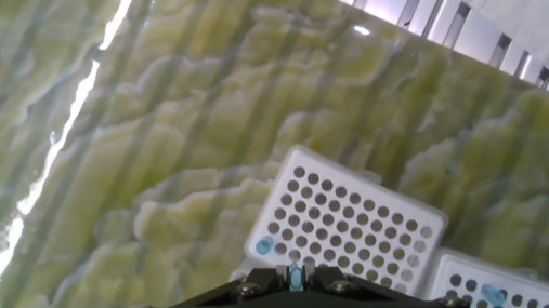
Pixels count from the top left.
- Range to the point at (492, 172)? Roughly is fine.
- Maybe 36 centimeters.
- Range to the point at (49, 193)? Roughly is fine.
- Maybe 39 centimeters.
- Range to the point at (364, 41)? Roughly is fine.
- Maybe 37 centimeters.
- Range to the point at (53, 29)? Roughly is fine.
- Maybe 39 centimeters.
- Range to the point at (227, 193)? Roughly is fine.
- Maybe 37 centimeters.
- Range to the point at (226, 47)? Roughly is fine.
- Maybe 38 centimeters.
